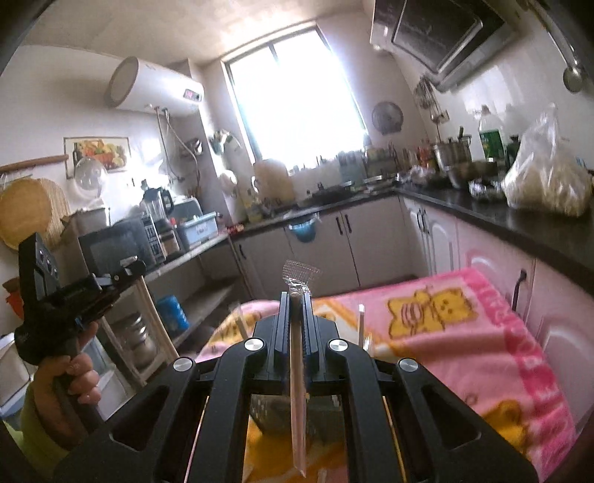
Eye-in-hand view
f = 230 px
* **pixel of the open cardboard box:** Not in view.
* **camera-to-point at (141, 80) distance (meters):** 0.97
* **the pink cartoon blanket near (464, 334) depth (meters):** 0.31
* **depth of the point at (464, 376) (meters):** 0.24
